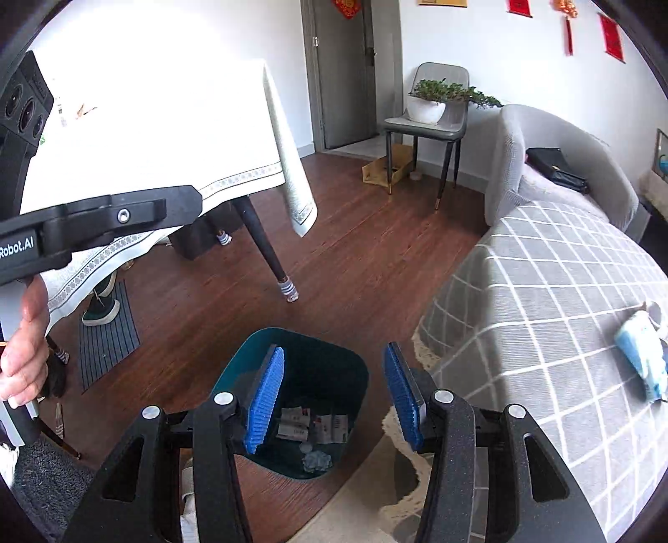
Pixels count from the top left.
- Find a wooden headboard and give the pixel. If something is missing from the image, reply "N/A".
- N/A
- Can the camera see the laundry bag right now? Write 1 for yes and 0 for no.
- 0
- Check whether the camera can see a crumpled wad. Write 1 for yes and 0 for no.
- 1
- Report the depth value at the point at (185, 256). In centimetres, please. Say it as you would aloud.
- one hundred seven centimetres
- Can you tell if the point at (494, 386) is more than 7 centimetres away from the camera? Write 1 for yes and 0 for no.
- 1
